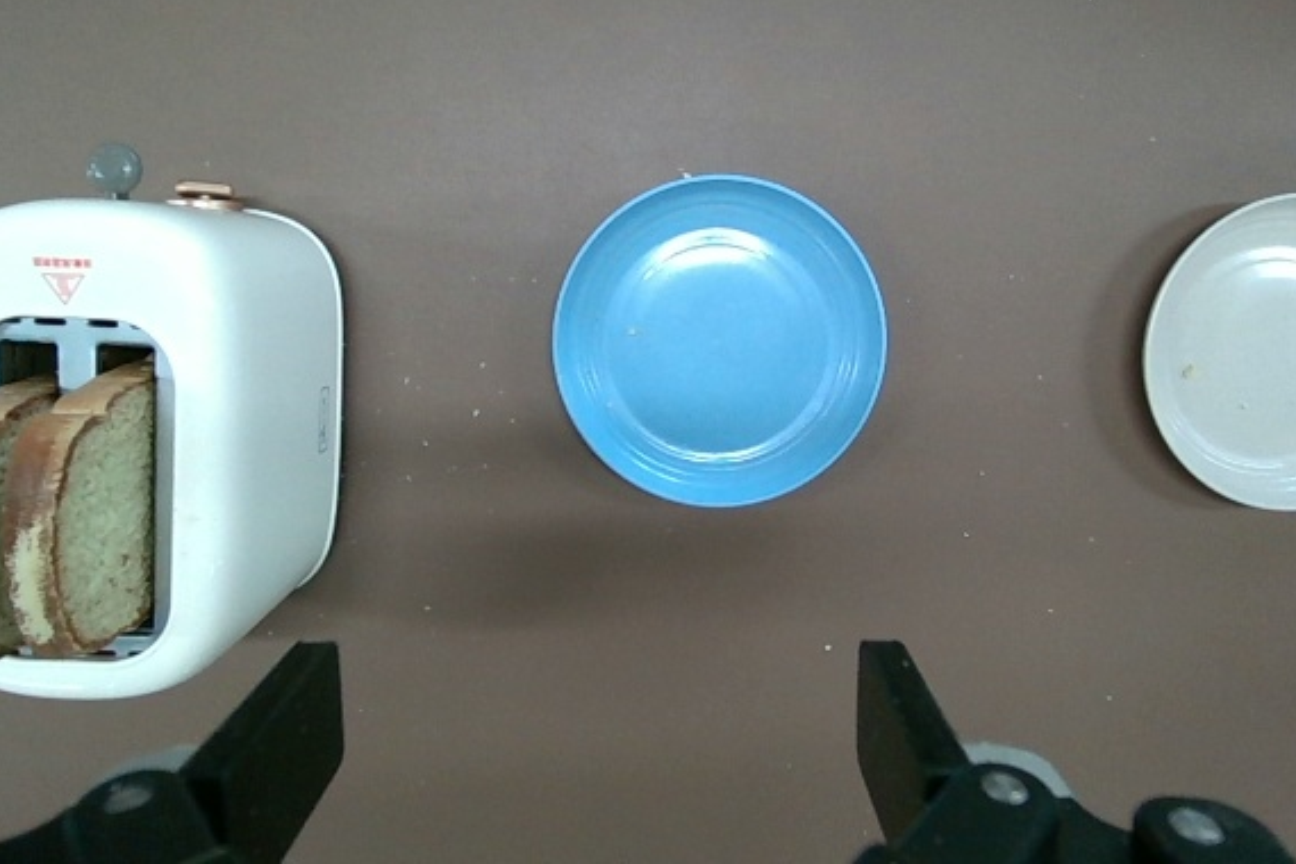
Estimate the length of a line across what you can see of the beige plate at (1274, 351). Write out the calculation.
Real size ≈ 19.6 cm
Edge pixels: (1259, 201), (1259, 508)
Apparent size = 508 − 201 = 307 px
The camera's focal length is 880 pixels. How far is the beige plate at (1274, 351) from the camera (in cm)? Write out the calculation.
Distance = focal length × real size ÷ apparent size = 880 × 19.6 ÷ 307 = 56.2 cm
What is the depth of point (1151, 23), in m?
0.545
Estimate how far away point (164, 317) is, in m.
0.377
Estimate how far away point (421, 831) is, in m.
0.566
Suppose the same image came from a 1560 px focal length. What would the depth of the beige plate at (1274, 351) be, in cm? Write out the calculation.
Distance = focal length × real size ÷ apparent size = 1560 × 19.6 ÷ 307 = 99.6 cm
